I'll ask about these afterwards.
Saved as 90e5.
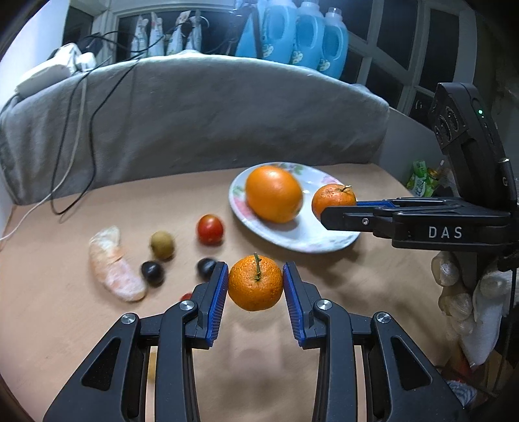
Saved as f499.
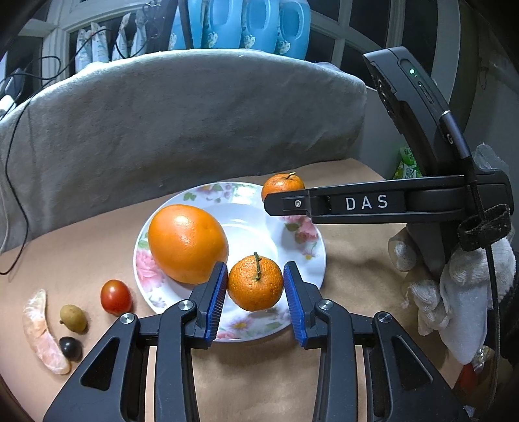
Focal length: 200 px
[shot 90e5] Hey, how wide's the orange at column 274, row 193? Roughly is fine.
approx. 7 cm
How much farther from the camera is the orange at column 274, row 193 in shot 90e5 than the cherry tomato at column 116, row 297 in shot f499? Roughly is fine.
9 cm
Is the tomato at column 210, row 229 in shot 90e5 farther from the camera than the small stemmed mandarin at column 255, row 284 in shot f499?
yep
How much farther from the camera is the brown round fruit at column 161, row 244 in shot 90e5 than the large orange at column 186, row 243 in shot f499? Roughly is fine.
4 cm
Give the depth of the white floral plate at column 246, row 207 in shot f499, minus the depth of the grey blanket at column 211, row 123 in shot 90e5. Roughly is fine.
-4 cm
